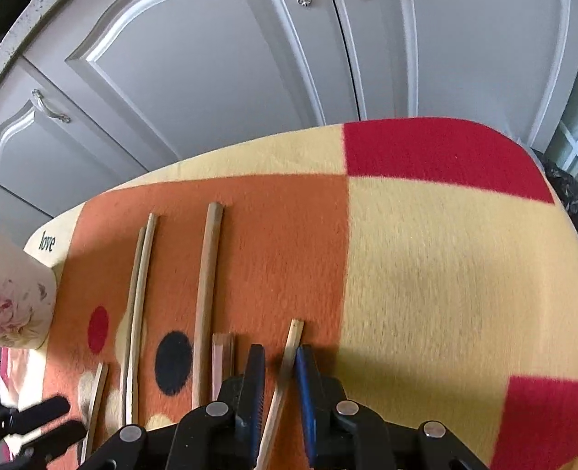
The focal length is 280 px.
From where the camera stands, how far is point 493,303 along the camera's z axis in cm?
10.2

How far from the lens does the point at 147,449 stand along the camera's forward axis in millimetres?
52

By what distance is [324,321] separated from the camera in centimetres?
12.3

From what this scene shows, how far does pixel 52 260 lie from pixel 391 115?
1.746 feet

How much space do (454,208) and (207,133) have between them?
457 millimetres

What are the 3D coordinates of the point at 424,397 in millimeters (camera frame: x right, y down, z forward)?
(59, 66, 95)

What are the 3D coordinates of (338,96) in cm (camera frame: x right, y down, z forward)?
(8.1, -22.6, 41.4)

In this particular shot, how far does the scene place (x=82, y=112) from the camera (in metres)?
0.379

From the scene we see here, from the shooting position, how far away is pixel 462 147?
0.469 feet

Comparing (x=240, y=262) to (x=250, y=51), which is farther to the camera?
(x=250, y=51)

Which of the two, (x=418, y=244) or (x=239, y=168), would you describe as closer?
(x=418, y=244)

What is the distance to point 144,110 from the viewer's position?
41.1 cm

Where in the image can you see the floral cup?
(5,301)

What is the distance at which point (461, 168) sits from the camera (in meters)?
0.137

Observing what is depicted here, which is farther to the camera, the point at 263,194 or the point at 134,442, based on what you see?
the point at 263,194

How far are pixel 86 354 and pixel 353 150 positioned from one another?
0.766ft

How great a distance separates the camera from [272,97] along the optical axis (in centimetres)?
41.8

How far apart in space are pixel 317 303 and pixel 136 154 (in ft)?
1.767
